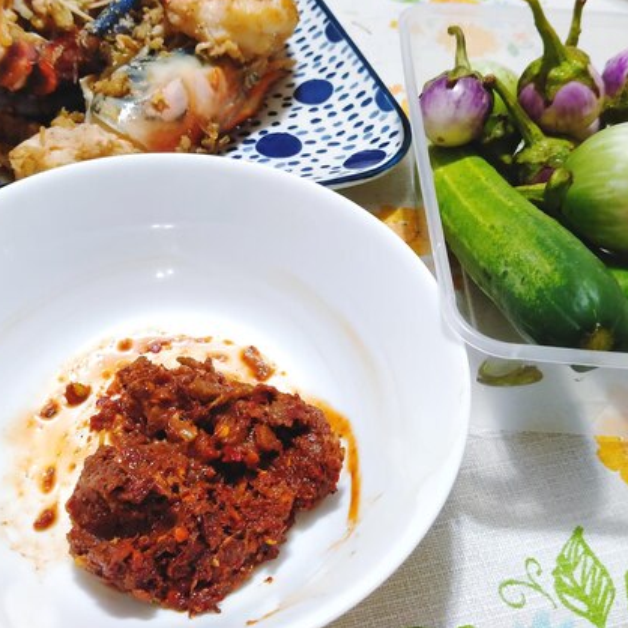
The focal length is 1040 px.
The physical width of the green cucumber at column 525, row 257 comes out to 0.033 m.
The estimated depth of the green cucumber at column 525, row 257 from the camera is 0.334 m.
